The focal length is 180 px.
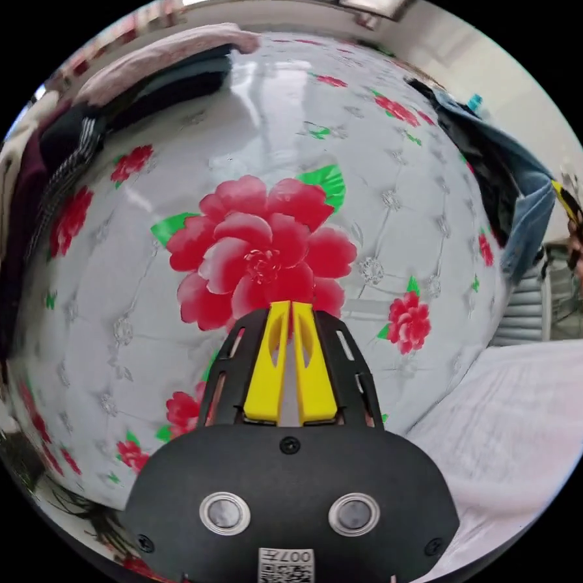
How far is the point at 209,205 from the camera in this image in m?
0.193

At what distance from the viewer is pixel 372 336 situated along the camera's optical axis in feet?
0.668

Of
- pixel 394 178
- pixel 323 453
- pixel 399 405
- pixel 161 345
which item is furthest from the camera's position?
pixel 394 178

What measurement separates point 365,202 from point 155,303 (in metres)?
0.291

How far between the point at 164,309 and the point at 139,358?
72mm

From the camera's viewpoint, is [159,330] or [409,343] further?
[409,343]

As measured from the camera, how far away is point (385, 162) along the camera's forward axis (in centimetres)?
24.4

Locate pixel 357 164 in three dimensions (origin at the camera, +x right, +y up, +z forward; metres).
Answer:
(0.099, 0.194, 0.232)

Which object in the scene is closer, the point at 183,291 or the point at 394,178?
the point at 183,291

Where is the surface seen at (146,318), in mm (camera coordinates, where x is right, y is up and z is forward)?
(-166, -28, 169)

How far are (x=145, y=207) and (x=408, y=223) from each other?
370mm

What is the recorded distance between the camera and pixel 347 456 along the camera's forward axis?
0.128 feet

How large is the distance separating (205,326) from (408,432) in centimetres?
33.2

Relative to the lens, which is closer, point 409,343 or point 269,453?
point 269,453

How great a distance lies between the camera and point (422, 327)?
21.8 centimetres

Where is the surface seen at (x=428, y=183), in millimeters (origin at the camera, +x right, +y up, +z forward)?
(264, 216, 261)

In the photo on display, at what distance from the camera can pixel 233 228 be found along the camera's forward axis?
194mm

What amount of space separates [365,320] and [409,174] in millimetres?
281

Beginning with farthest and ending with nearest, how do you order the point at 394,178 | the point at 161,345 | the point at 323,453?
the point at 394,178
the point at 161,345
the point at 323,453

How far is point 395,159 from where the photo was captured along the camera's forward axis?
0.827 feet

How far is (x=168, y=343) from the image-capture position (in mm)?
170

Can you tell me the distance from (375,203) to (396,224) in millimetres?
43

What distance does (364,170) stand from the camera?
9.15 inches
